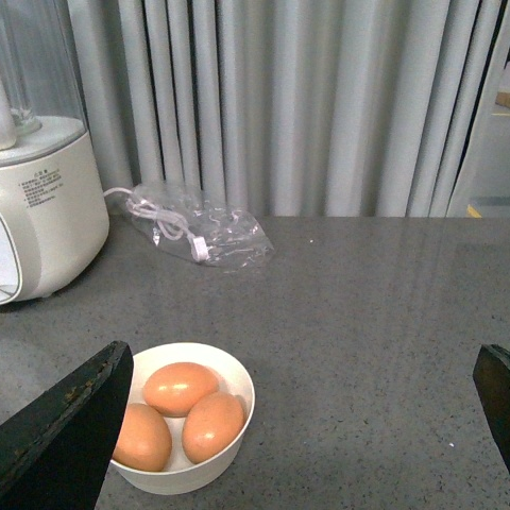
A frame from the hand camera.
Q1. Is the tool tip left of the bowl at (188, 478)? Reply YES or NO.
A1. NO

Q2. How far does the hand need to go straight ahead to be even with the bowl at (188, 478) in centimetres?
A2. 8.8 cm

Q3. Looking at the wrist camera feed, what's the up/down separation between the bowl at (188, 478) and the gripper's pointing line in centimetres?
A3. 18.8 cm down

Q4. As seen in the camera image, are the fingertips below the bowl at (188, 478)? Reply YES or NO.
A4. NO

